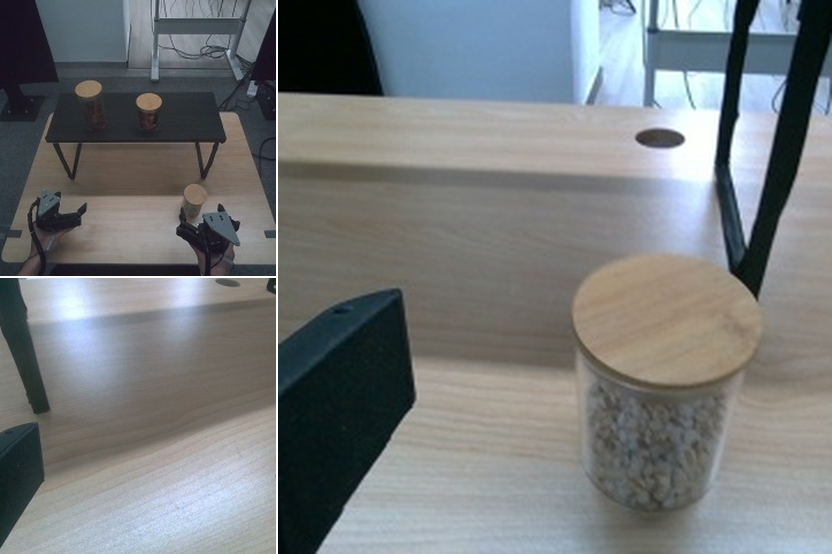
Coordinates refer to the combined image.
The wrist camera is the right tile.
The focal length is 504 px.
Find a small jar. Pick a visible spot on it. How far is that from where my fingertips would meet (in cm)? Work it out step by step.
Where the fingertips would meet: at (648, 307), depth: about 11.2 cm
Small jar: at (664, 386), depth: about 13.9 cm
Ahead = object depth - fingertip depth = 13.9 - 11.2 = 2.7 cm
Right of the fingertips: about 0.6 cm
Down from the fingertips: about 2.4 cm
Straight-line distance = sqrt(ahead^2 + right^2 + down^2) = sqrt(2.7^2 + 0.6^2 + 2.4^2) = 3.7 cm
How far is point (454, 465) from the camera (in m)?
0.204
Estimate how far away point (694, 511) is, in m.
0.192
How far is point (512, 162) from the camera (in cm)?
41.5
